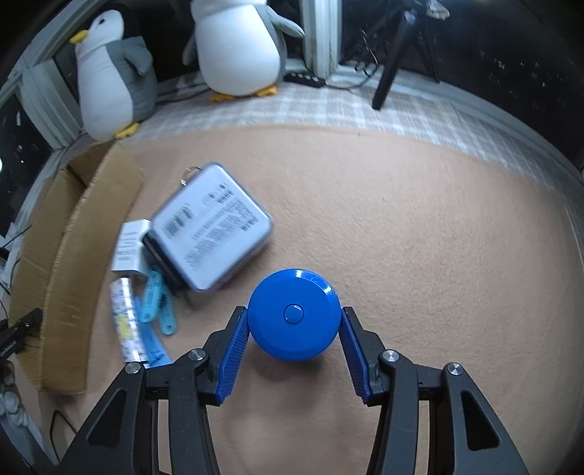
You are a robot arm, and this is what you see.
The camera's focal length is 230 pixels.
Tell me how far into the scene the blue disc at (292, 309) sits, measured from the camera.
10.7 centimetres
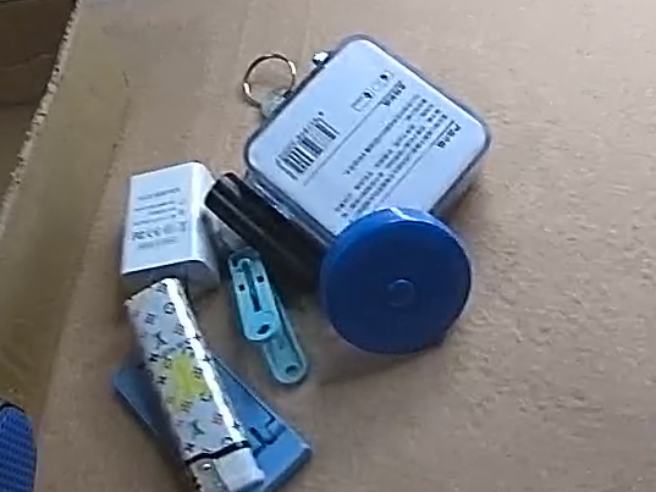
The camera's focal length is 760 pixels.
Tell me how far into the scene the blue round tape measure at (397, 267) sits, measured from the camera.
24.1 centimetres
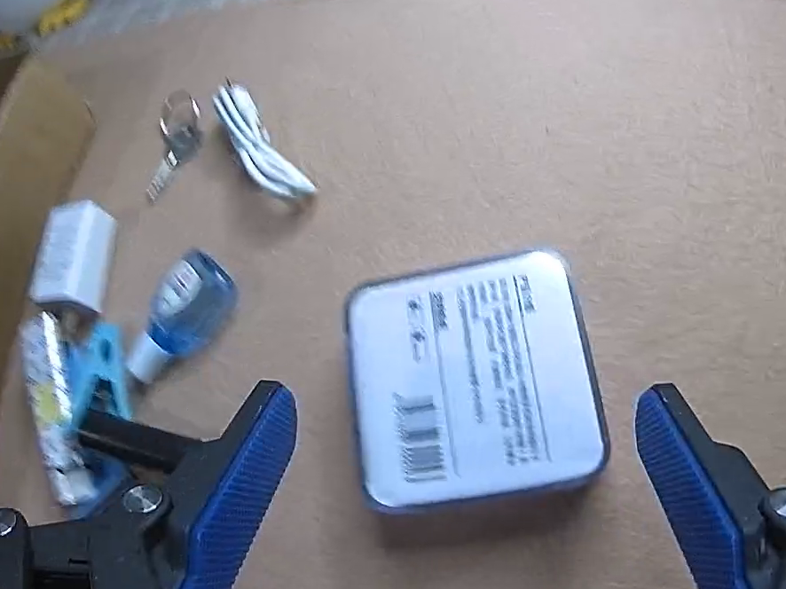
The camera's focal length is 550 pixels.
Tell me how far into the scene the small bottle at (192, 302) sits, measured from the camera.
18.3 centimetres
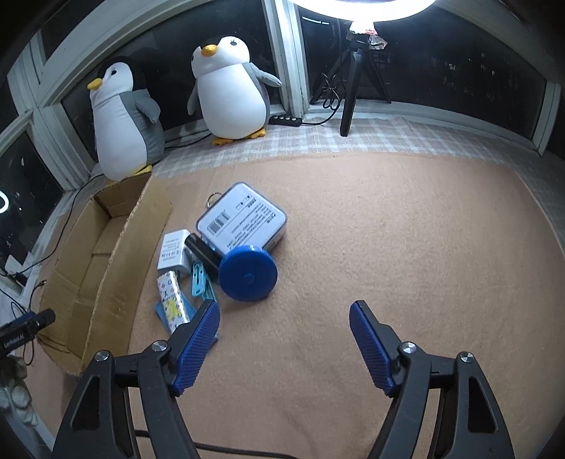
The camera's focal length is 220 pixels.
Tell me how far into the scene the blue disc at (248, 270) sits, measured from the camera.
17.6 centimetres
